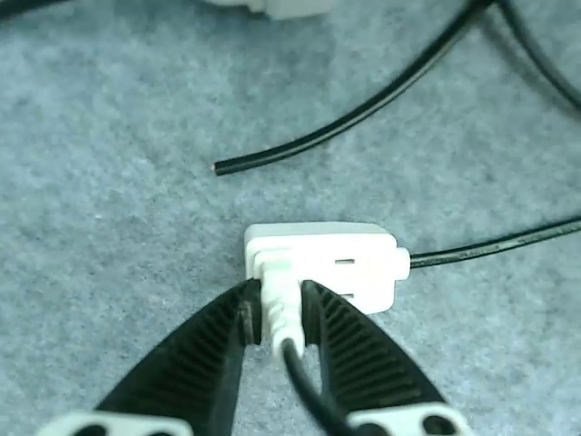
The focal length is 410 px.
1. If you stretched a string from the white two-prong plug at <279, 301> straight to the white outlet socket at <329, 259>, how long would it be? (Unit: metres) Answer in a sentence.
The direct distance between the white two-prong plug at <279, 301> and the white outlet socket at <329, 259> works out to 0.026 meters.
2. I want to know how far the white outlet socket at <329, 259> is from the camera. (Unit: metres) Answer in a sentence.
In camera coordinates, the white outlet socket at <329, 259> has a depth of 0.132 meters.
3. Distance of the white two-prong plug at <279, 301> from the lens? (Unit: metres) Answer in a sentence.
The camera's distance to the white two-prong plug at <279, 301> comes out to 0.113 meters.
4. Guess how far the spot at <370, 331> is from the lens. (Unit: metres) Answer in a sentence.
Relative to the camera, the spot at <370, 331> sits at a depth of 0.107 meters.
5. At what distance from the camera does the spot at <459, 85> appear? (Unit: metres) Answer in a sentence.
As far as I can tell, the spot at <459, 85> is 0.141 meters from the camera.
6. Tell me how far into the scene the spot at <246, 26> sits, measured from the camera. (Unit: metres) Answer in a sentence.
The spot at <246, 26> sits 0.133 meters from the camera.
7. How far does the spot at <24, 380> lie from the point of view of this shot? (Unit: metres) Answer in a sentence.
The spot at <24, 380> is at a depth of 0.172 meters.
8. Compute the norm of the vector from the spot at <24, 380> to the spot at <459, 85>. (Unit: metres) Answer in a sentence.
The distance from the spot at <24, 380> to the spot at <459, 85> is 0.207 meters.
